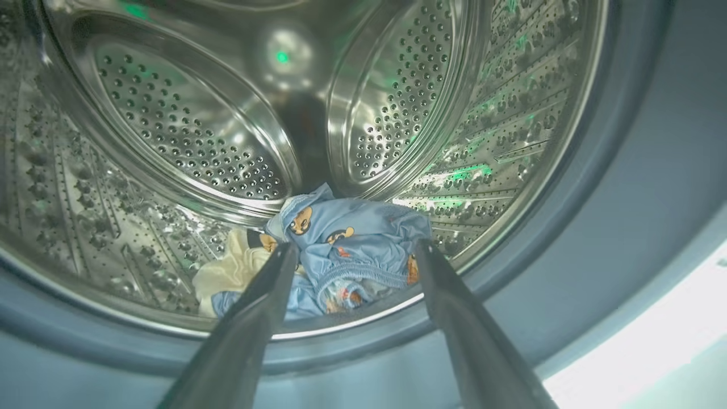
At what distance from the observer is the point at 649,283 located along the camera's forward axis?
0.102m

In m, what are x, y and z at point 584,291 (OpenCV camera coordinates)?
(0.103, 0.044, 0.124)

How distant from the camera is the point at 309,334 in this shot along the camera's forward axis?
0.211 metres

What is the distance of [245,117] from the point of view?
334 mm

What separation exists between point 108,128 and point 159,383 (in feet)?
0.853

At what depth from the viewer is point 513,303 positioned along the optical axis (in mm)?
155

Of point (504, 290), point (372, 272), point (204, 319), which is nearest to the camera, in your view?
point (504, 290)

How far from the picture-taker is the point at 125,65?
26.7cm

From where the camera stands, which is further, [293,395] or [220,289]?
[220,289]

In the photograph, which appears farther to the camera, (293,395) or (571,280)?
(293,395)

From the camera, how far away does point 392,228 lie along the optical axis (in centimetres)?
27.5

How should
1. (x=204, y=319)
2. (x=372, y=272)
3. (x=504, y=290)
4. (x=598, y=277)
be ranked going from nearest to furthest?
(x=598, y=277) < (x=504, y=290) < (x=204, y=319) < (x=372, y=272)

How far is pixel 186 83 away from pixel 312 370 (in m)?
0.317

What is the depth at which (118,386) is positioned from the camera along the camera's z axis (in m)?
0.131

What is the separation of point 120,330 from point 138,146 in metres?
0.220

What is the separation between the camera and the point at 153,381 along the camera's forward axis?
14.4cm

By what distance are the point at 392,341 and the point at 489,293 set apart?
7.4 cm

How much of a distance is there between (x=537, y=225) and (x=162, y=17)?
0.366 meters

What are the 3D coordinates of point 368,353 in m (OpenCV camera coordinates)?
(0.004, 0.106, 0.186)

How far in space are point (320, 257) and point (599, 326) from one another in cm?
20.3

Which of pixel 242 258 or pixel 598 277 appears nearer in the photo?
pixel 598 277

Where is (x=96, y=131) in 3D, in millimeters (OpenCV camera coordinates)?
(-263, -65, 261)

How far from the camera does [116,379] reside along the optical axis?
0.434ft
